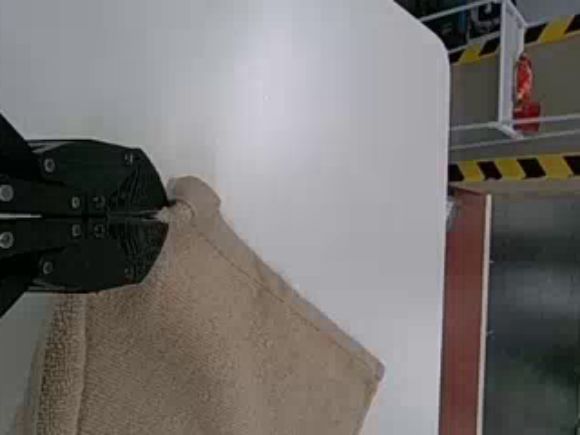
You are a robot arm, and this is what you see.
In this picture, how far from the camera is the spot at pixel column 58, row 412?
191 millimeters
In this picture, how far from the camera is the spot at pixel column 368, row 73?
371 millimeters
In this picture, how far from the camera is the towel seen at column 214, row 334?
250 millimeters
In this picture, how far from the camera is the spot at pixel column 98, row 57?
207 millimeters
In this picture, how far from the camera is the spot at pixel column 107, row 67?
211 millimeters
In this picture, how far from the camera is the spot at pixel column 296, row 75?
306 millimeters
